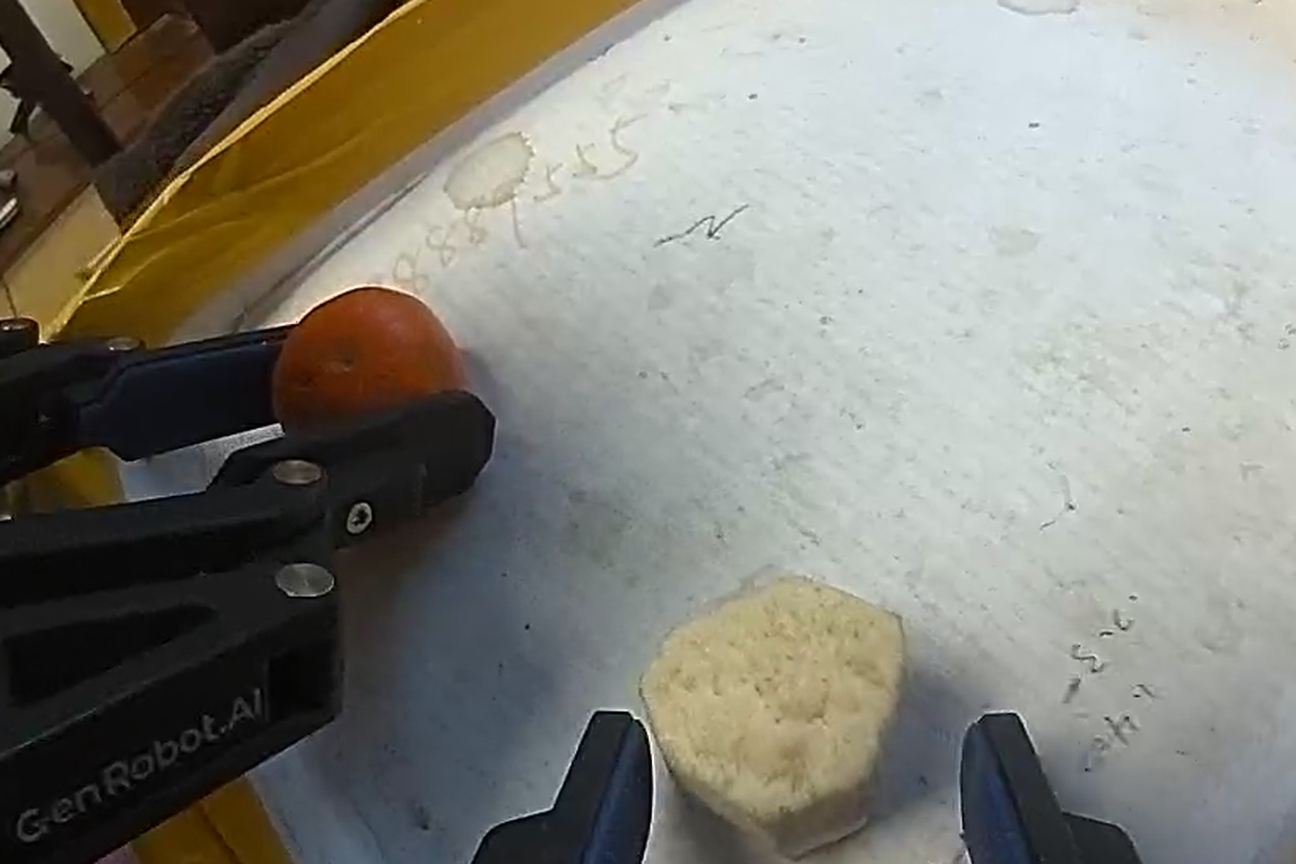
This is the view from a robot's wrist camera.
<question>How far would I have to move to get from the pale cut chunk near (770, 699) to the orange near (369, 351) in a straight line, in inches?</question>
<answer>3.6 in</answer>
